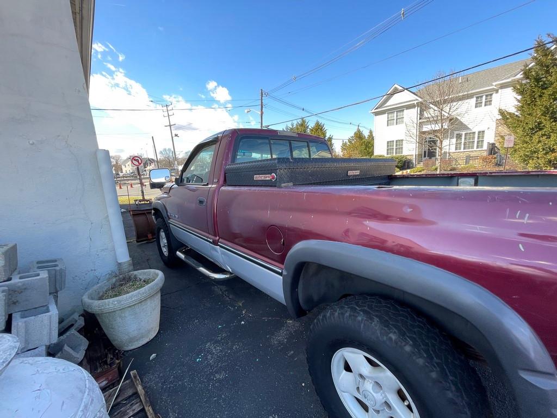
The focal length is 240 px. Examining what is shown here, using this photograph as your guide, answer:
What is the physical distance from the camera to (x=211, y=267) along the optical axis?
337cm

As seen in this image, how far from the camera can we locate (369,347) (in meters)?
1.17

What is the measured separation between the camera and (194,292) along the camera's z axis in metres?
3.43

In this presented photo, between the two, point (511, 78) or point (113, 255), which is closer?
point (113, 255)

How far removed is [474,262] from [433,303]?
31cm

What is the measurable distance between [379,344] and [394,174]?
250 centimetres

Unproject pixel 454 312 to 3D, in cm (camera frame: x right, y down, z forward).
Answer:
(69, 40, 94)

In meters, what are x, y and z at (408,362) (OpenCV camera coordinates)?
(0.57, 0.67, 1.05)

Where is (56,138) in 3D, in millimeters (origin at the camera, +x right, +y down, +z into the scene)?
(-2202, -698, 2391)

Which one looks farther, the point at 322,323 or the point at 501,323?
the point at 322,323

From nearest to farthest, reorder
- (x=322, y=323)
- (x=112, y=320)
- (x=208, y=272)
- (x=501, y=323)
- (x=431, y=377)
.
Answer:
(x=501, y=323) < (x=431, y=377) < (x=322, y=323) < (x=112, y=320) < (x=208, y=272)

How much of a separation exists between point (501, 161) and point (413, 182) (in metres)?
19.5

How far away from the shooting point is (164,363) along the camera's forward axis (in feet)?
7.13

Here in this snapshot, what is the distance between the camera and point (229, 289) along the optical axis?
11.3ft

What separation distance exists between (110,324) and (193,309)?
97 centimetres

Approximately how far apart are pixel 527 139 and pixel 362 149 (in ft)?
51.9

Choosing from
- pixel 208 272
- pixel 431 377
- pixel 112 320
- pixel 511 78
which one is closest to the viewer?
pixel 431 377

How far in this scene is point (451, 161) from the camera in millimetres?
19250

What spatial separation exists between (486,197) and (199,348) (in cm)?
253

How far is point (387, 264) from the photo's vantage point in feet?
3.59

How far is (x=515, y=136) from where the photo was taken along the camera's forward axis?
1355cm

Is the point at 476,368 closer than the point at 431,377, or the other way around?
the point at 431,377

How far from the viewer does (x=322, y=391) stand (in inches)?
58.8
